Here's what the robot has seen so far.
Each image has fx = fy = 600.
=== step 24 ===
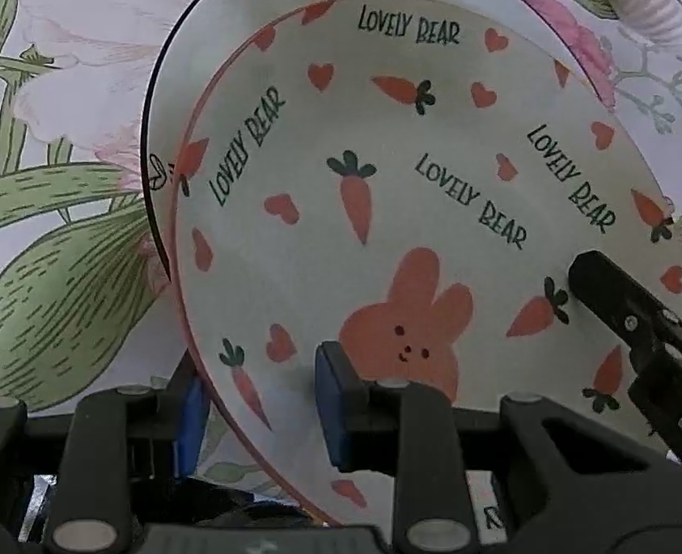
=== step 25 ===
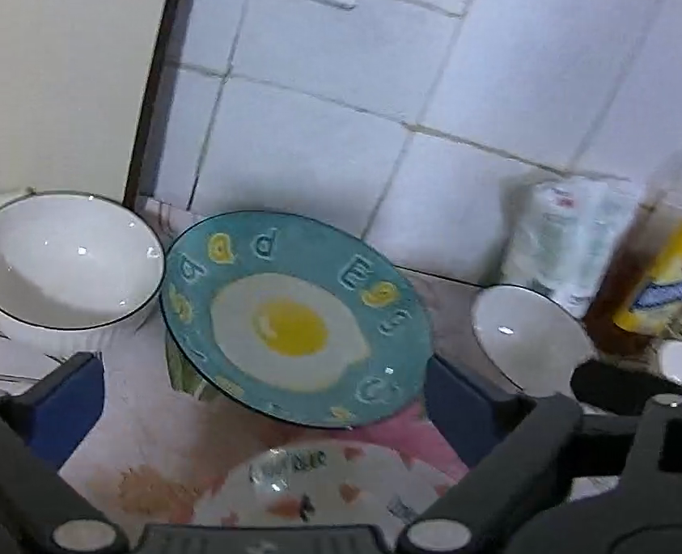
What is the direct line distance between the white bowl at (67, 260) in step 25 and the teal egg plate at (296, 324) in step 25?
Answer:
16.5cm
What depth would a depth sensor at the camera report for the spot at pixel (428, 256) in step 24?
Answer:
21.3cm
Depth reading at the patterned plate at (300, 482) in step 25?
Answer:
31.2cm
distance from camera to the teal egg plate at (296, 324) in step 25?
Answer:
42.9cm
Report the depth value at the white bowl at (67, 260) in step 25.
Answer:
36.3cm
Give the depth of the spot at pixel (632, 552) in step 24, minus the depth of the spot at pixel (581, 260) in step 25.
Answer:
-45.1cm
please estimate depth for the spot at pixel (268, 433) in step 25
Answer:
36.0cm
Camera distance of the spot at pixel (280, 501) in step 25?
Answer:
30.3cm
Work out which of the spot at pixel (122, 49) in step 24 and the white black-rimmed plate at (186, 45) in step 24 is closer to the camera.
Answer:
the white black-rimmed plate at (186, 45) in step 24
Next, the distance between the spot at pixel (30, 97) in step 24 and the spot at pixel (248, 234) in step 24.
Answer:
9.8cm
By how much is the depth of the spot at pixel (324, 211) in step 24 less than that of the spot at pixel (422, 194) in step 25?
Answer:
30.2cm
